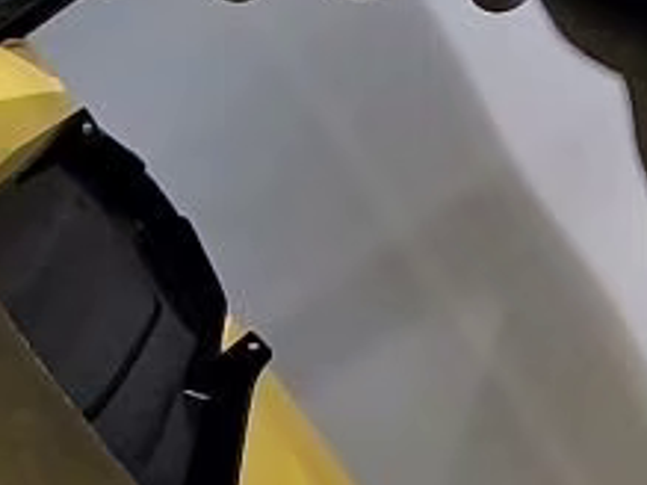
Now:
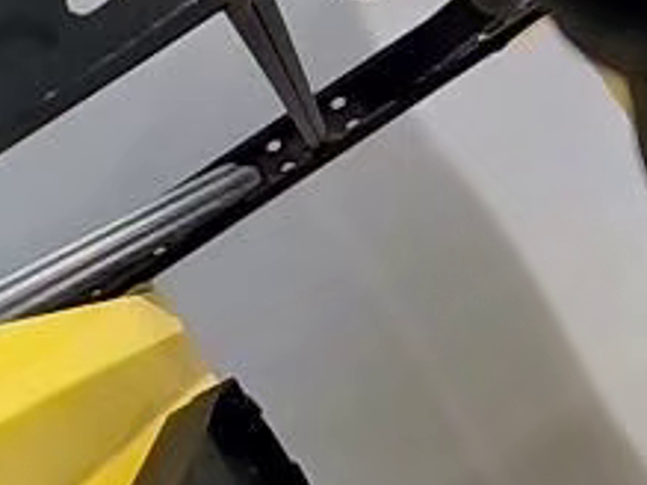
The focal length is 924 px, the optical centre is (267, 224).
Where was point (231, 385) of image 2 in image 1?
[84, 120]
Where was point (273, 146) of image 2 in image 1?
out of view
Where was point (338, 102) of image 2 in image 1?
out of view
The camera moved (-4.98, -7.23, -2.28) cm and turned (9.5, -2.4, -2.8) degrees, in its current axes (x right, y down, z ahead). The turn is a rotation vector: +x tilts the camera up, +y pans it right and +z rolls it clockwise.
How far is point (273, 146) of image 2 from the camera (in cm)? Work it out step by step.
Same point in image 1: out of view, so can't triangulate
Estimated depth ≈ 66.6 cm
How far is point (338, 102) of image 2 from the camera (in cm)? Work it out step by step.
Same point in image 1: out of view, so can't triangulate
Estimated depth ≈ 65.2 cm
